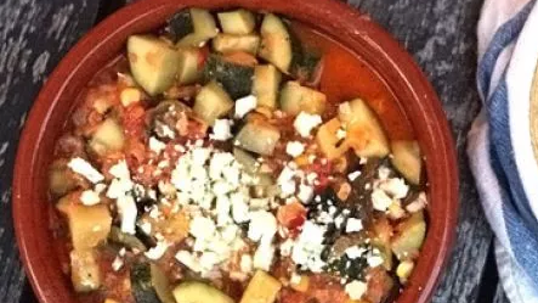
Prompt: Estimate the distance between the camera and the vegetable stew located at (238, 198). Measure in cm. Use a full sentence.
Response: The camera sees the vegetable stew located at (238, 198) at a depth of 74.5 cm.

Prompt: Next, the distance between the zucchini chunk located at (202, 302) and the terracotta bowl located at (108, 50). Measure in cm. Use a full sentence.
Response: The Euclidean distance from the zucchini chunk located at (202, 302) to the terracotta bowl located at (108, 50) measures 12.8 cm.

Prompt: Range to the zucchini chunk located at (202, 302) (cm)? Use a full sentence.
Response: In this image, the depth of the zucchini chunk located at (202, 302) is roughly 73.8 cm.

